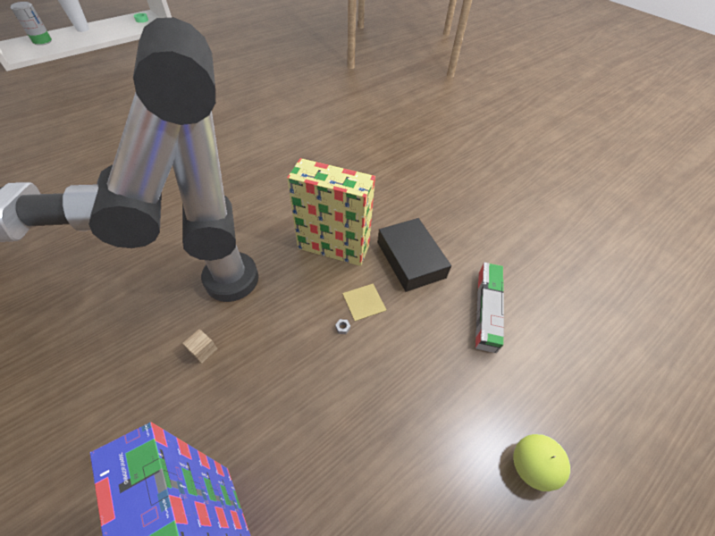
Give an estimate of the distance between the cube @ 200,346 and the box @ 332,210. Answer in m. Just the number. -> 0.352
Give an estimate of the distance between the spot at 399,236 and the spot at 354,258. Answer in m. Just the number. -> 0.115
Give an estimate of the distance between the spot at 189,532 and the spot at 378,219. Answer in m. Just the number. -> 0.728
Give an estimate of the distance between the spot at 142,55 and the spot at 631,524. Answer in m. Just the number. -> 0.914
